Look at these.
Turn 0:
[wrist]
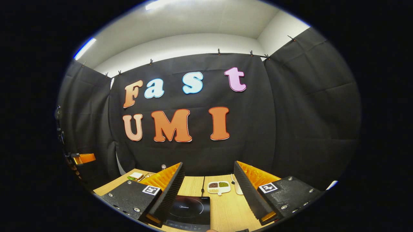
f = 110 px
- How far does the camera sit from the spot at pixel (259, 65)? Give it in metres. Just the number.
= 0.833
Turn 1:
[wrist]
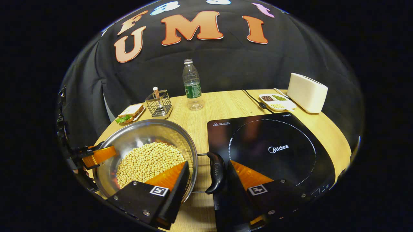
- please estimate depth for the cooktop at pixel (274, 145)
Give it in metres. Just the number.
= 0.166
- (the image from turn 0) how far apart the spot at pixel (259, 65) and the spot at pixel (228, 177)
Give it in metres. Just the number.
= 1.213
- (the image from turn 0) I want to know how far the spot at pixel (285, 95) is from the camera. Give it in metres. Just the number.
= 0.701
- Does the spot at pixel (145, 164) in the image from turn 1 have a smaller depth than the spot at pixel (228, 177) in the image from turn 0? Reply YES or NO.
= YES
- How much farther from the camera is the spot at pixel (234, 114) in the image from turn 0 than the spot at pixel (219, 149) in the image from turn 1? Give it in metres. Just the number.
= 0.620
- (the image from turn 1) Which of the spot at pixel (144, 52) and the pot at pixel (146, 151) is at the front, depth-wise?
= pot at pixel (146, 151)
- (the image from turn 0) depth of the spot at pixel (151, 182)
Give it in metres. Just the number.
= 0.077
